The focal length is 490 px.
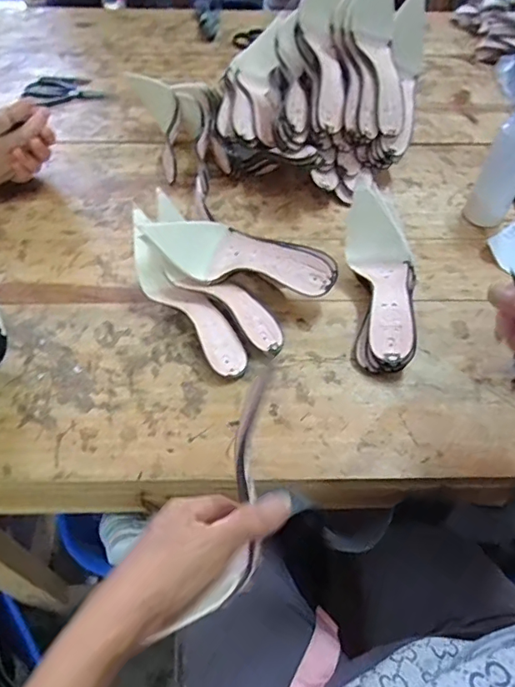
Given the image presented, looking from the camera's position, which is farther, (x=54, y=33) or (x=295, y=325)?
(x=54, y=33)

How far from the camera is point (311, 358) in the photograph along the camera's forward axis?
22.55 inches

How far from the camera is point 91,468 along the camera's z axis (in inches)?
19.00

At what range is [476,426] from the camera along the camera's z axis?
20.67 inches

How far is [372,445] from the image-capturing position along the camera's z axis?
505mm

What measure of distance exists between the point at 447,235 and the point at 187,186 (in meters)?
0.392

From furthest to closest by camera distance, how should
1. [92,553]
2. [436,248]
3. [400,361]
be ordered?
[92,553], [436,248], [400,361]

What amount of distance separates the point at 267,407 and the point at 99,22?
103.9 centimetres

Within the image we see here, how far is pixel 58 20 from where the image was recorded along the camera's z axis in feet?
3.679

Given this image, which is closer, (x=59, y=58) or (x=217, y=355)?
(x=217, y=355)

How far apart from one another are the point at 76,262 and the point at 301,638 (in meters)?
0.521

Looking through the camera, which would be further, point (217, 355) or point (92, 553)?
point (92, 553)

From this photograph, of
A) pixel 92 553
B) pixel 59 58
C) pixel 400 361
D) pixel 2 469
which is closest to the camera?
pixel 2 469

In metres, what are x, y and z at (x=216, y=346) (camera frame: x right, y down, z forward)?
(-0.047, 0.003, 0.562)

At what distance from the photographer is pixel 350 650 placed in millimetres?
612

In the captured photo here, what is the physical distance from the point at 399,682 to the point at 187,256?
1.549 feet

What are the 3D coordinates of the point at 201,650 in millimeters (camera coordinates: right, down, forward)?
(-52, 286, 460)

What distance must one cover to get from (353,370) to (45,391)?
34.1 cm

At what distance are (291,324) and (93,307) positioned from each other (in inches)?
9.73

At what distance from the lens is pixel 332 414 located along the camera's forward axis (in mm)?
528

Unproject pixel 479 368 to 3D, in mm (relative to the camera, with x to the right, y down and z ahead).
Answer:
(254, 29, 565)

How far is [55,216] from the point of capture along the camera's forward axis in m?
0.712

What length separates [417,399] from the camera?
0.542m
